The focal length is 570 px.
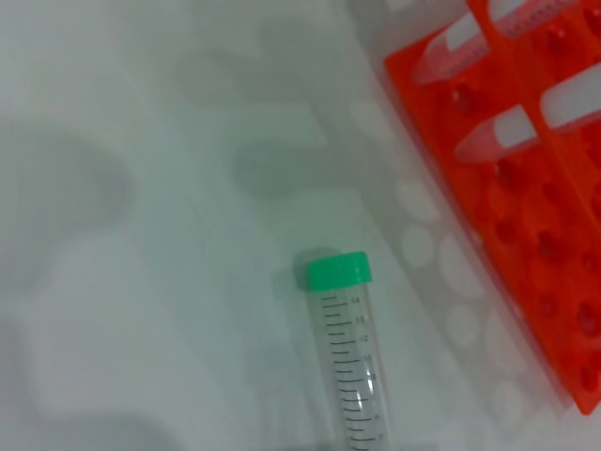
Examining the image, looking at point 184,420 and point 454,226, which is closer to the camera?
point 184,420

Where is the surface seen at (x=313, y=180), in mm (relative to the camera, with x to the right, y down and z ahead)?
(7, -17, 202)

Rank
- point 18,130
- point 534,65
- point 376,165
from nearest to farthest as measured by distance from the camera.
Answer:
point 18,130 < point 534,65 < point 376,165

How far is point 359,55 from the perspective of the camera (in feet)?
0.73

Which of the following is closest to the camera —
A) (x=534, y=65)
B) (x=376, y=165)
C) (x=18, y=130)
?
(x=18, y=130)

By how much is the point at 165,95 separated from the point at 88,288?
6.4 centimetres

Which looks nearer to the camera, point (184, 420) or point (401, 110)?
point (184, 420)

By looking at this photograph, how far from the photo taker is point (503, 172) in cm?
23.7

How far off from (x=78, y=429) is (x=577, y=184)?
0.17m

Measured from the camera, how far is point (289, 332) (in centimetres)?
18.7

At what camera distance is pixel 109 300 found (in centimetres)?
16.1

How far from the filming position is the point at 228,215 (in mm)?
184

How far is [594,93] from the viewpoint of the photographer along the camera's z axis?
0.17 metres

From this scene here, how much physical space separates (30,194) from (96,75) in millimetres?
41

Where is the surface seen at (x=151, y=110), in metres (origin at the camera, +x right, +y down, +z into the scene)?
(-0.044, -0.036, 0.177)

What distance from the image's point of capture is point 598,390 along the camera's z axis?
0.24 meters

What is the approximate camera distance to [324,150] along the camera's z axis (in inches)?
8.15

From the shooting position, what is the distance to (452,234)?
9.09 inches

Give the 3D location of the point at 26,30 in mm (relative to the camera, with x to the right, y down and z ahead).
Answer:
(-75, -56, 162)

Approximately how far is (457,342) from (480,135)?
0.260ft

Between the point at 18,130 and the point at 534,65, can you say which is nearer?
the point at 18,130

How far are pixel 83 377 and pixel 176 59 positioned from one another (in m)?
0.10
